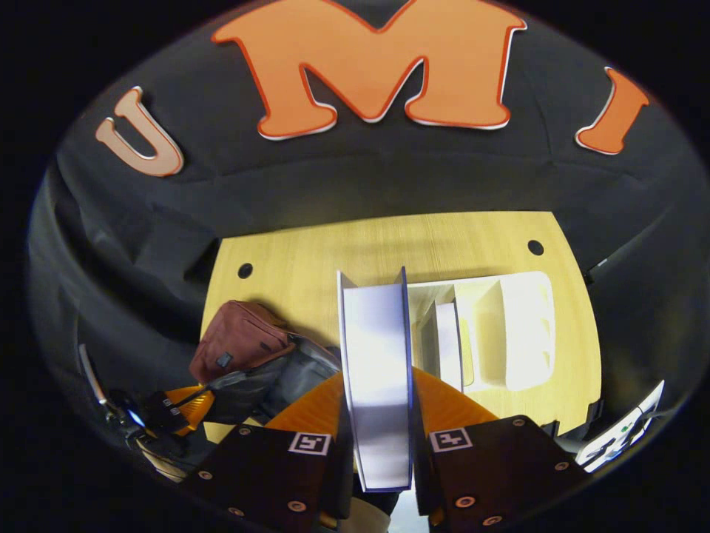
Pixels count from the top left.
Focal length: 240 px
I'm trying to tell which is farther from the camera, the spot at 358,95 or the pale wooden table located at 370,248. Tell me briefly.
Answer:
The pale wooden table located at 370,248.
which is deeper the spot at 307,317 or the spot at 417,406
Tell me briefly.
Answer:
The spot at 307,317, it's more distant.
In three-dimensional space, how far apart are the spot at 562,230 and the pale wooden table located at 370,248? Tell me briefly.
Answer:
About 667mm, straight-line.
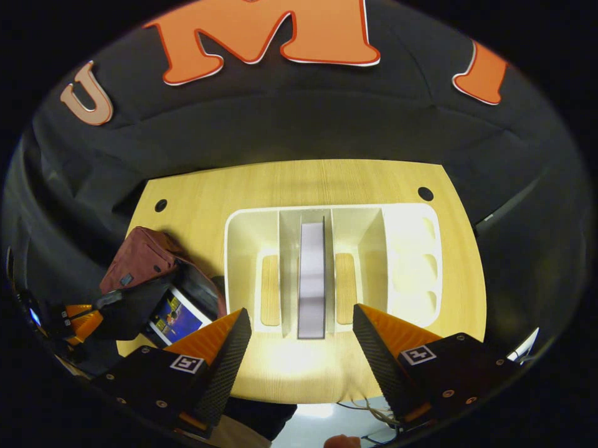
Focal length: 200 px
I'm trying to tell which is farther from the camera, the bag located at 140,261 or the spot at 242,98. Tell me briefly.
Answer:
The bag located at 140,261.
which is deeper the shelf located at 241,224 or the spot at 250,120
Tell me briefly.
Answer:
The spot at 250,120, it's more distant.
In three-dimensional space, how far apart are the spot at 187,274 and the shelf located at 241,224? Tell me briefly.
Answer:
About 223mm, straight-line.
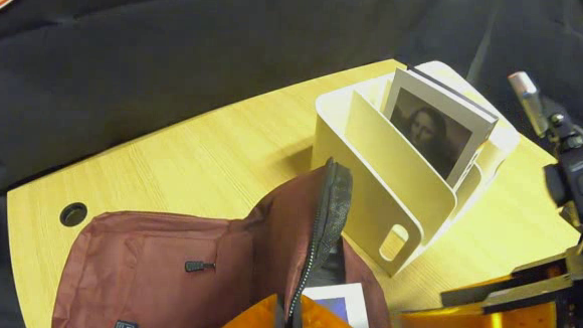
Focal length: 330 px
I'm trying to tell which is farther from the camera, the spot at 18,223 or the spot at 503,109. Tell me briefly.
Answer:
The spot at 503,109.
which is deeper the spot at 65,298 or the spot at 367,61
Tell me briefly.
Answer:
The spot at 367,61, it's more distant.
In three-dimensional space, how far apart are the spot at 488,163 and the spot at 503,109? Tell me briefly.
Answer:
About 884mm, straight-line.
